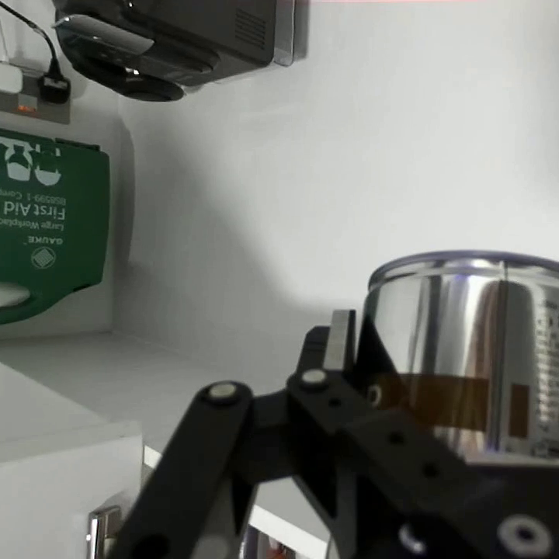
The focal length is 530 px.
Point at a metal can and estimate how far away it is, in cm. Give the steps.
Position in the image: (487, 323)
Endpoints: (486, 251), (486, 452)
Apparent span = 452 - 251 = 201 px
Actual span ≈ 5.0 cm
Distance = focal length · actual span / apparent span = 530 · 5.0 / 201 = 13.2 cm
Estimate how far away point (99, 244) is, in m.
0.980
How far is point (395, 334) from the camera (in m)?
0.144
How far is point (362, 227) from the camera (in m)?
0.685
